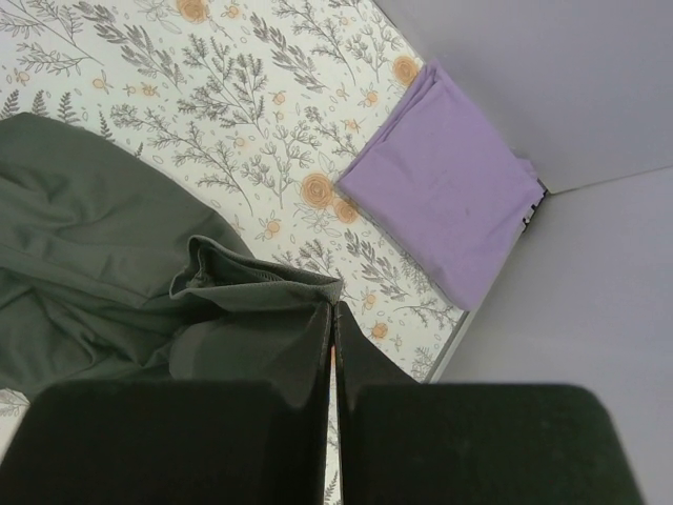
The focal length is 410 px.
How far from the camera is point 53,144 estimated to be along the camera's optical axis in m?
0.342

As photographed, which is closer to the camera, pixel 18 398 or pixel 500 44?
pixel 18 398

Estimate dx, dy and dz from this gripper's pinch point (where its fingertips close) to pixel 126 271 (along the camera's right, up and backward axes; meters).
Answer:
(-0.163, 0.008, -0.172)

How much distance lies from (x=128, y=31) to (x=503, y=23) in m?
0.390

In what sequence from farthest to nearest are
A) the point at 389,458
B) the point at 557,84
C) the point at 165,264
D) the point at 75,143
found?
1. the point at 557,84
2. the point at 75,143
3. the point at 165,264
4. the point at 389,458

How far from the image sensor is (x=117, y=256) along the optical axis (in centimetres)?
32.3

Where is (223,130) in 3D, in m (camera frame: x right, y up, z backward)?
(-0.115, 0.128, -0.419)

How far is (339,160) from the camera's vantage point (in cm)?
47.1

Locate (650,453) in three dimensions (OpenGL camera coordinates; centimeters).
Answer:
(24.4, -15.3, -31.8)

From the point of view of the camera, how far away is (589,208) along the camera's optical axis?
0.539 meters

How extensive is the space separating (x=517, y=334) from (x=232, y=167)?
0.381 metres

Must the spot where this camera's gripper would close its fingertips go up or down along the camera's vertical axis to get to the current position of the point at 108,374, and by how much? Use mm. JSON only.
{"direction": "down", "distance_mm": 77}

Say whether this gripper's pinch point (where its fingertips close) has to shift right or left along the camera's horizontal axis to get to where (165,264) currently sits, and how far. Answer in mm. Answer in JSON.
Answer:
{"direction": "left", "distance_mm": 135}

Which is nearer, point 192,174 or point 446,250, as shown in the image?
point 192,174

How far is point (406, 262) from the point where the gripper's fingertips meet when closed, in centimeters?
36.1

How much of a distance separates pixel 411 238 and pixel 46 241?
0.346 m

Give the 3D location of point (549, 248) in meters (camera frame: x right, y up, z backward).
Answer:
(0.284, 0.011, -0.549)

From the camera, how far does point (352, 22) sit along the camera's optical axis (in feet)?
1.608

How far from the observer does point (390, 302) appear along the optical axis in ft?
1.599

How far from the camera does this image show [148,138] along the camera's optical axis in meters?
0.389

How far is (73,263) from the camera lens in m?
0.314

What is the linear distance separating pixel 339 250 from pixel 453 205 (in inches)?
6.09

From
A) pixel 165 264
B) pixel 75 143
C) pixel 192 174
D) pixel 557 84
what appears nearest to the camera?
pixel 165 264

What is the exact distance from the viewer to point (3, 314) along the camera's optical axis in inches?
12.61

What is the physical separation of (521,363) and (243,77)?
17.19 inches

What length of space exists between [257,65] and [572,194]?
1.506 ft

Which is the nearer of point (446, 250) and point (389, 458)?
point (389, 458)
